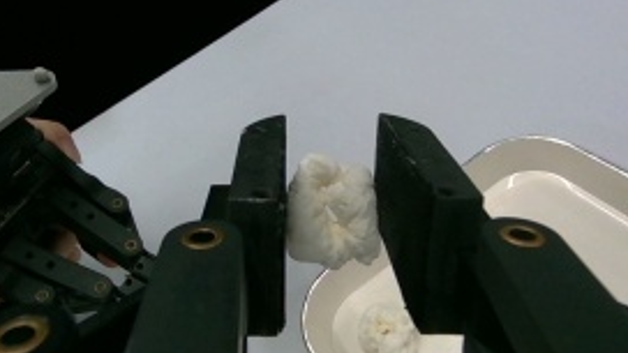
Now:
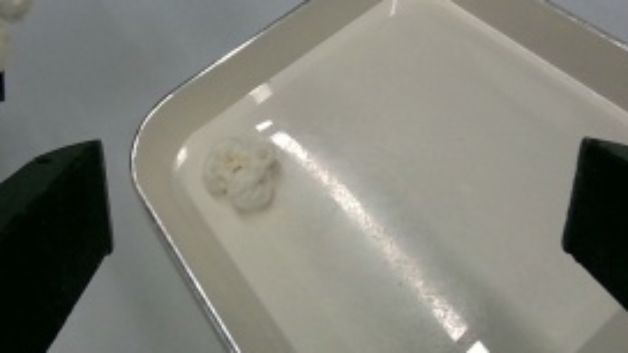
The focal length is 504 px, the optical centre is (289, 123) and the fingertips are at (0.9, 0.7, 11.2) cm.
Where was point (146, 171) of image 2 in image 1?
[313, 330]
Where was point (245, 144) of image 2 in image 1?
[391, 311]
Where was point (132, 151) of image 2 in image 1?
[303, 313]
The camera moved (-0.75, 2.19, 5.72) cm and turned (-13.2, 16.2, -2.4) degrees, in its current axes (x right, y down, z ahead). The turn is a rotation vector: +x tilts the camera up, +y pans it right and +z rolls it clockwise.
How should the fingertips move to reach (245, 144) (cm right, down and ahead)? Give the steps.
Match in image 1: (391, 311)
Lens distortion: small
With the camera's turn undone = (391, 311) rotated by (13.2, -16.2, 2.4) degrees = (240, 186)
Parallax in y = 186 - 144 = 42 px
Pixels from centre = 186 - 123 = 63 px
Depth = (focal length * move down - pixels from centre * move ahead) / parallax = (504 * 2.19 - 63 * 5.72) / 42 = (1103.76 - 360.36) / 42 = 743.4 / 42 = 17.7 cm
Right of the camera = (x - centre x) * depth / focal length = (245 - 289) * 17.7 / 504 = -1.5 cm
Down from the camera = (y - centre y) * depth / focal length = (144 - 123) * 17.7 / 504 = 0.7 cm
From the fingertips = (right, down, depth) - fingertips = (-1.5, 0.7, 17.7) - (0.9, 0.7, 11.2) = (-2.4, 0.0, 6.5) cm
Would the fingertips close on that exact spot? no
